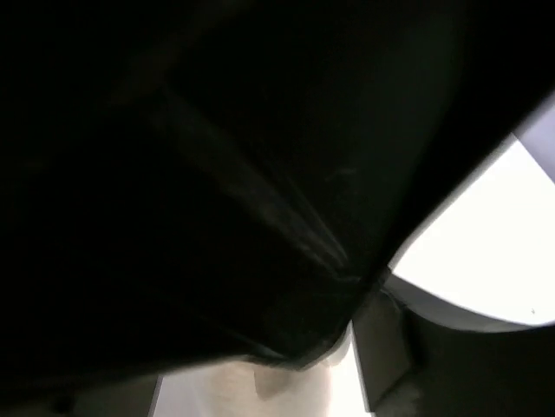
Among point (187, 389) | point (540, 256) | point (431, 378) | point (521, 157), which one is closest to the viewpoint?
point (431, 378)

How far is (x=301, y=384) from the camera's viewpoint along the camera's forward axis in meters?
0.29

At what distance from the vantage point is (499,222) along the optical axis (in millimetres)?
429

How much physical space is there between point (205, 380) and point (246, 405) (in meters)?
0.04

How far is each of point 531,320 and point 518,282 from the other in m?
0.04

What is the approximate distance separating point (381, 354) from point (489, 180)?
46.5 cm

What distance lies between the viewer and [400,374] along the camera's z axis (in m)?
0.08

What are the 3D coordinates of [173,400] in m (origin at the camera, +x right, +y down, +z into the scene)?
(-0.085, 0.152, 0.274)

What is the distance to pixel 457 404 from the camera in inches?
2.45

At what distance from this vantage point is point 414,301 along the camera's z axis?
86 millimetres

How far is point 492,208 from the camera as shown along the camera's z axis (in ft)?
1.44

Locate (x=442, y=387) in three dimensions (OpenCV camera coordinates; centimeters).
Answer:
(3.2, 3.3, 6.4)

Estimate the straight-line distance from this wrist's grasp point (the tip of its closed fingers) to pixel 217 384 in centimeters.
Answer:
19.2

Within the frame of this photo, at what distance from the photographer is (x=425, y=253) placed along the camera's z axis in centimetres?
38.8

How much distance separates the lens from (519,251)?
1.343 feet

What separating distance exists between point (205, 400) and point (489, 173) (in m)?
0.46

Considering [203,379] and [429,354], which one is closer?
[429,354]

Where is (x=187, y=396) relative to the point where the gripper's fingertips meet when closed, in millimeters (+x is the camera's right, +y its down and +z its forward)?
(-68, 134, 128)

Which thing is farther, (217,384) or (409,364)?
(217,384)

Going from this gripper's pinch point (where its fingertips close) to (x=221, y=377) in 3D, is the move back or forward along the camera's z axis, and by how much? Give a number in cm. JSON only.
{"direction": "forward", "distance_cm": 13.9}

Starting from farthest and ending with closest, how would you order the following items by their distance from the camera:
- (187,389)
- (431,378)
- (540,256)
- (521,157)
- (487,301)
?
1. (521,157)
2. (540,256)
3. (487,301)
4. (187,389)
5. (431,378)

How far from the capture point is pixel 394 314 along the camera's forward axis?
0.285 ft

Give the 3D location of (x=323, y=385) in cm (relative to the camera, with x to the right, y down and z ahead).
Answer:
(4.1, 15.1, 29.8)

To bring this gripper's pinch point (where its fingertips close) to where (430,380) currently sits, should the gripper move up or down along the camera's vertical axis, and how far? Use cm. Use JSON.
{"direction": "down", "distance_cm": 1.7}

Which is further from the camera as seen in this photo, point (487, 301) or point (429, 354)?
point (487, 301)

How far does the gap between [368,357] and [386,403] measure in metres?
0.02

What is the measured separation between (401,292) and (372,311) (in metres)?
0.02
